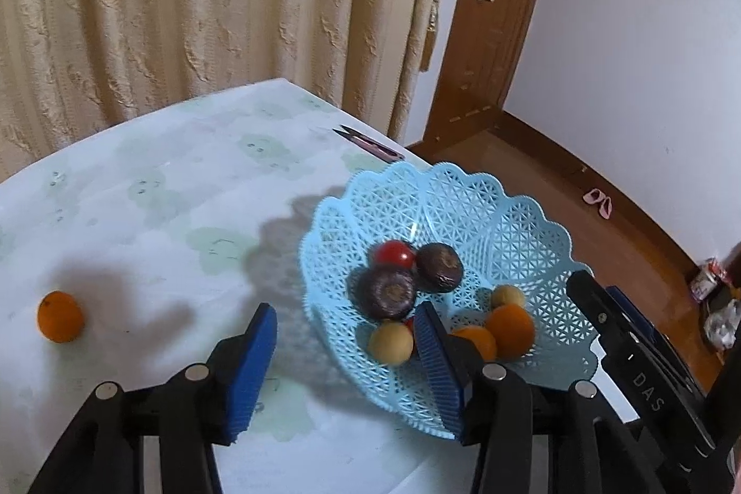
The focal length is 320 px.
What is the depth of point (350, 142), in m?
0.375
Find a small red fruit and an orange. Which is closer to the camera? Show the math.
Small red fruit: pixel (396, 253), depth ≈ 22.7 cm
Orange: pixel (511, 324), depth ≈ 18.2 cm
Comparison: 18.2 < 22.7
Answer: orange
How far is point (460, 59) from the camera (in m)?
1.365
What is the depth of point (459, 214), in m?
0.266
